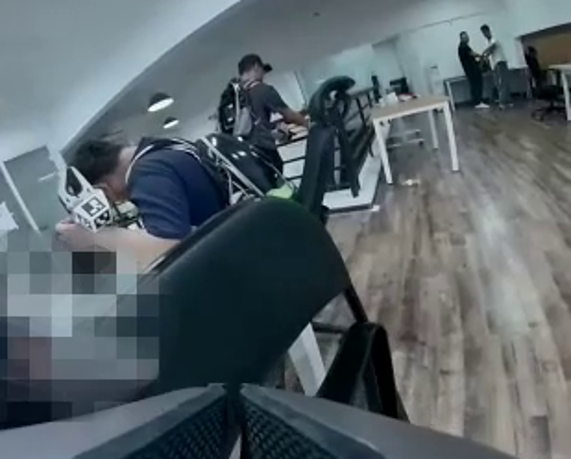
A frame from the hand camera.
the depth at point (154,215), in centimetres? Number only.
67.3
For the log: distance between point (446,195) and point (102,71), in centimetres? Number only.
420.0
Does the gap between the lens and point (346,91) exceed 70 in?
No
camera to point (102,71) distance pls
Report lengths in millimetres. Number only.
2914
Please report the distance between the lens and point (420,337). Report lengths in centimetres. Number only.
118.8
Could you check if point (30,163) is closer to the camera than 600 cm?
Yes
